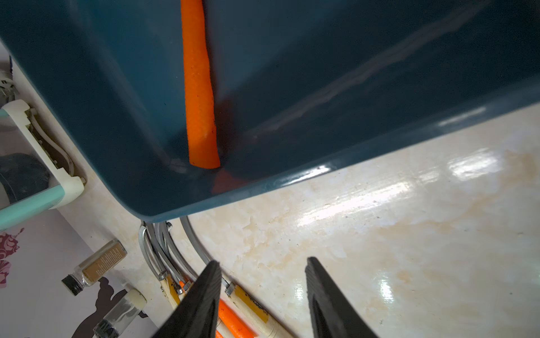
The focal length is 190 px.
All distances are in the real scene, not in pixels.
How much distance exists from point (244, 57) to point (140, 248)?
424mm

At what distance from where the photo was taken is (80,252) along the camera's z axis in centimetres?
63.3

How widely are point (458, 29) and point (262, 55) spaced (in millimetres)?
110

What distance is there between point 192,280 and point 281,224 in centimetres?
27.3

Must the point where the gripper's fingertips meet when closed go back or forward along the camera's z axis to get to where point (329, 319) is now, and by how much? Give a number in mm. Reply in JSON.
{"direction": "back", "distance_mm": 28}

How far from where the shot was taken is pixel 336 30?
0.116 m

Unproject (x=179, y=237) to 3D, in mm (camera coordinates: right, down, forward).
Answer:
(-145, 117, 325)

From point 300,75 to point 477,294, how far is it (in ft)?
0.693

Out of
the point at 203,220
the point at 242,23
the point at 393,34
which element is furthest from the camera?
the point at 203,220

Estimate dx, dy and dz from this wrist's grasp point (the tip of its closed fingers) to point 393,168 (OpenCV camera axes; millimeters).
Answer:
(94, -48, 43)

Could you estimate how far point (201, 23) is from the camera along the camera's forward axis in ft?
0.476

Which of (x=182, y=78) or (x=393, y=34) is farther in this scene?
(x=182, y=78)

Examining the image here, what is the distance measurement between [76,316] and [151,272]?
389 millimetres

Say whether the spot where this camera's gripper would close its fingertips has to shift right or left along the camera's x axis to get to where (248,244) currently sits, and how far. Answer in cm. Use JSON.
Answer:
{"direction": "left", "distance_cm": 2.2}

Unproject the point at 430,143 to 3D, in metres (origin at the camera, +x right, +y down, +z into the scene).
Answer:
(0.108, -0.012, 0.123)

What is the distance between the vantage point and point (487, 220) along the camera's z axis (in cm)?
12.6

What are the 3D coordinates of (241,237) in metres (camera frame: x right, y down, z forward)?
(-0.030, 0.089, 0.248)

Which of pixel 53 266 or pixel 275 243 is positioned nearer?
pixel 275 243

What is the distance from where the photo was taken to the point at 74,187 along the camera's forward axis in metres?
0.364

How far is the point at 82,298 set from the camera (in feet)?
1.983

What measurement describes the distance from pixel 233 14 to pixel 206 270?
0.507 feet

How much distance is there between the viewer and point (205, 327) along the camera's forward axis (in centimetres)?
7.9

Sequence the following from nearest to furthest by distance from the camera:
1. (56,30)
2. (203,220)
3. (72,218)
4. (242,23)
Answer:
1. (242,23)
2. (56,30)
3. (203,220)
4. (72,218)

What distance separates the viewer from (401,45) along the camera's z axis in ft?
0.351

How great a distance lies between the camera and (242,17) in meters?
0.135

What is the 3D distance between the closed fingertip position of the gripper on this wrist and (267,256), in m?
0.157
